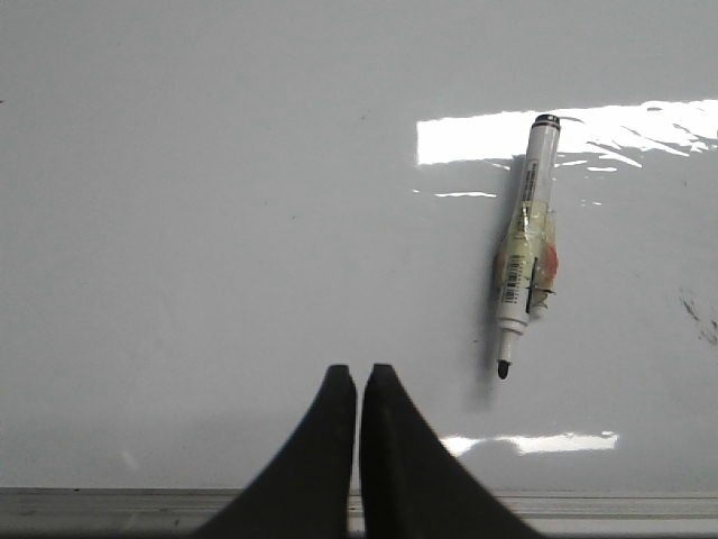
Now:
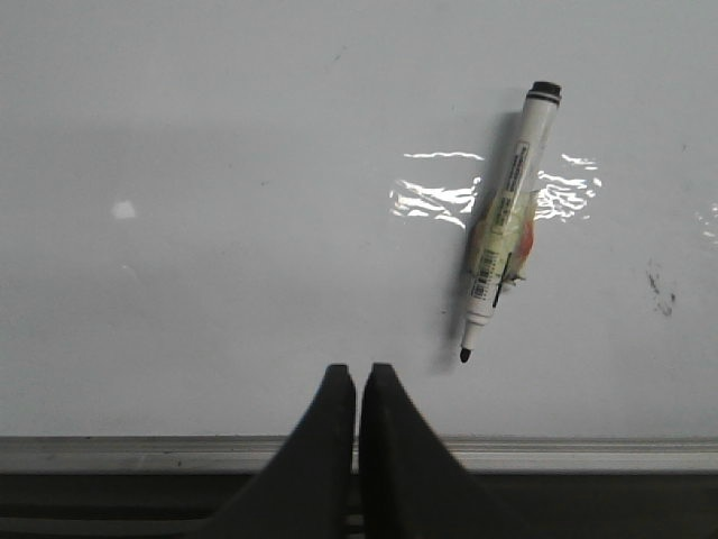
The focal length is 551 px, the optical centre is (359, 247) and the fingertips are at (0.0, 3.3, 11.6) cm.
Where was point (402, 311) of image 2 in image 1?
[431, 339]
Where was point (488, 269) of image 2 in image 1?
[516, 273]
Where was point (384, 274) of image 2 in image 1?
[410, 301]
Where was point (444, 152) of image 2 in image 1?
[463, 191]
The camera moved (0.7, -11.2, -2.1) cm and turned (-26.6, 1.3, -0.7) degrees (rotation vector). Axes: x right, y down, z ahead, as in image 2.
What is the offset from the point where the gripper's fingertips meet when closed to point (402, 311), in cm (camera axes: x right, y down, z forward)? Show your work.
Same point in image 1: (431, 339)
Lens distortion: small
Without the rotation = (431, 339) rotated by (26.6, -1.3, 0.7) degrees = (421, 78)
Disparity in y = 78 - 311 = -233 px
Pixels from centre = 78 - 247 = -169 px
Depth = (focal length × move down - pixels from centre × move ahead) / disparity = (551 × (-11.2) - (-169) × (-2.1)) / (-233) = (-6171.2 - 354.9) / (-233) = -6526.1 / (-233) = 28.0 cm
Right of the camera = (x - centre x) × depth / focal length = (402 - 359) × 28.0 / 551 = 2.2 cm
Down from the camera = (y - centre y) × depth / focal length = (311 - 247) × 28.0 / 551 = 3.3 cm
From the fingertips = (right, down, depth) - fingertips = (2.2, 3.3, 28.0) - (0.0, 3.3, 11.6) = (2.2, 0.0, 16.4) cm
Between the fingers? no
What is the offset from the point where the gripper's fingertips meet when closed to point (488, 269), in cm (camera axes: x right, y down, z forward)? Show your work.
Same point in image 1: (516, 273)
Lens distortion: small
Without the rotation = (516, 273) rotated by (26.6, -1.3, 0.7) degrees = (517, 6)
Disparity in y = 6 - 269 = -263 px
Pixels from centre = 6 - 247 = -241 px
Depth = (focal length × move down - pixels from centre × move ahead) / disparity = (551 × (-11.2) - (-241) × (-2.1)) / (-263) = (-6171.2 - 506.1) / (-263) = -6677.3 / (-263) = 25.4 cm
Right of the camera = (x - centre x) × depth / focal length = (488 - 359) × 25.4 / 551 = 5.9 cm
Down from the camera = (y - centre y) × depth / focal length = (269 - 247) × 25.4 / 551 = 1.0 cm
From the fingertips = (right, down, depth) - fingertips = (5.9, 1.0, 25.4) - (0.0, 3.3, 11.6) = (5.9, -2.3, 13.8) cm
Between the fingers? no
